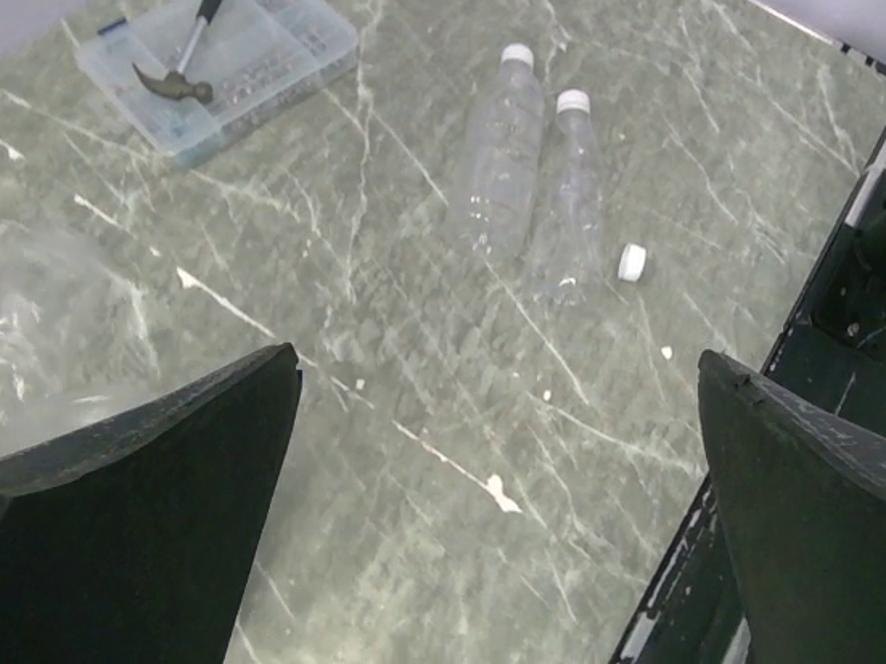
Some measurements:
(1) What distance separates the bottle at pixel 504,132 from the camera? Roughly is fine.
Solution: Looks like 0.58 m.
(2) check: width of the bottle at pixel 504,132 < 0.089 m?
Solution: Yes.
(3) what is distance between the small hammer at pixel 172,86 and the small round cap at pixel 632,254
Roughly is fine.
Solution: 0.40 m or so.
